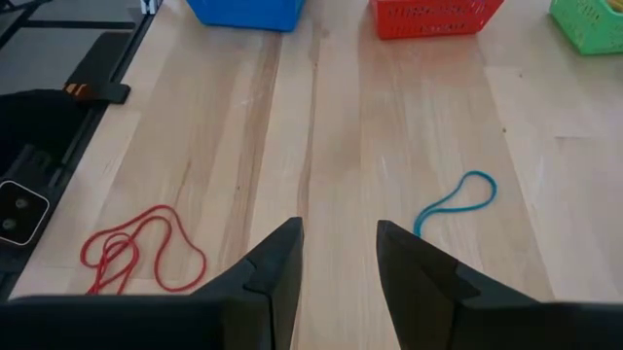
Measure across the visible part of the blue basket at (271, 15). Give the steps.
Real size ≈ 13.2 cm
Opposite edges: (197, 16), (299, 16)
Apparent size = 299 - 197 = 102 px
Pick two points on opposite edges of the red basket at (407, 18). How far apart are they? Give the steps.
Real size ≈ 13.0 cm
Opposite edges: (375, 19), (488, 19)
Apparent size = 488 - 375 = 113 px
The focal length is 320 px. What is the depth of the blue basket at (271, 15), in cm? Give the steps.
Depth = focal length · real size / apparent size = 320 · 13.2 / 102 = 41.4 cm
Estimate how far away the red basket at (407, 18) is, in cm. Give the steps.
Depth = focal length · real size / apparent size = 320 · 13.0 / 113 = 36.8 cm
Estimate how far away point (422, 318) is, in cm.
7.2
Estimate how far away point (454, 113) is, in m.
0.322
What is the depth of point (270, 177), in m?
0.293
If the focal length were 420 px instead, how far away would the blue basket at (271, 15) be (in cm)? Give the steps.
Depth = focal length · real size / apparent size = 420 · 13.2 / 102 = 54.4 cm
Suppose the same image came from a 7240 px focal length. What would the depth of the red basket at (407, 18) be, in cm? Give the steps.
Depth = focal length · real size / apparent size = 7240 · 13.0 / 113 = 832.9 cm
